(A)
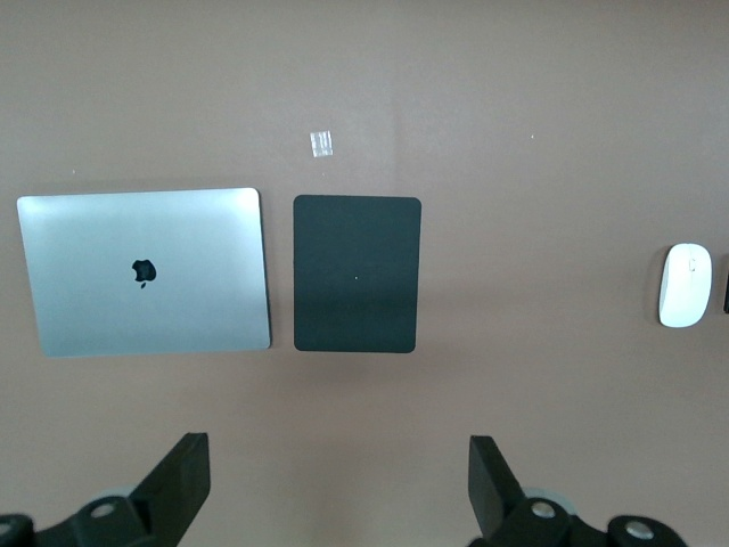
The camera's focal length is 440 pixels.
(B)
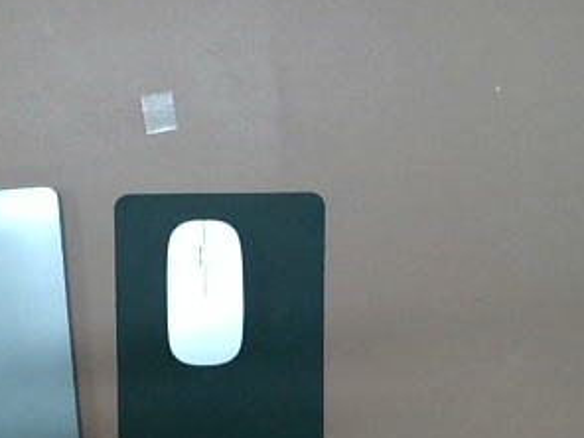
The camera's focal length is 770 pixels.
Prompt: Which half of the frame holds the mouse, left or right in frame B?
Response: left

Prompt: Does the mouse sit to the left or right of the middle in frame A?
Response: right

